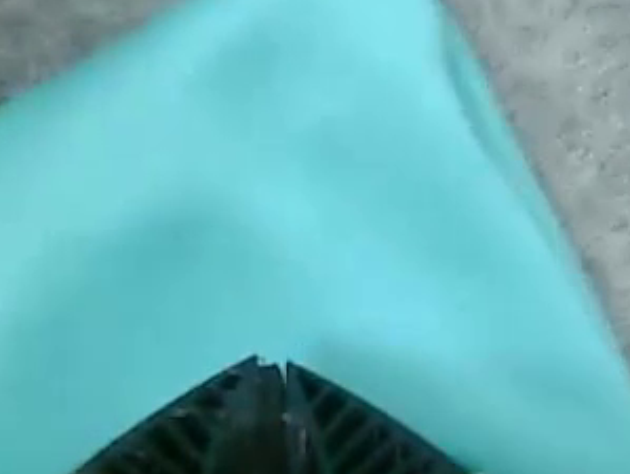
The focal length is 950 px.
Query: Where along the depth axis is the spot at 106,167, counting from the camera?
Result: 14.5 cm
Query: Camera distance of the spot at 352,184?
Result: 15.2 cm
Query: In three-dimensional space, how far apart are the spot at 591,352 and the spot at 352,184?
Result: 4.9 cm
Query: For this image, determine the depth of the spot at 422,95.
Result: 14.8 cm
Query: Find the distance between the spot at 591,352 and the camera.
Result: 15.7 cm
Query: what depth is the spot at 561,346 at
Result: 15.7 cm
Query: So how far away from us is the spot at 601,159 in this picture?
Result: 15.6 cm
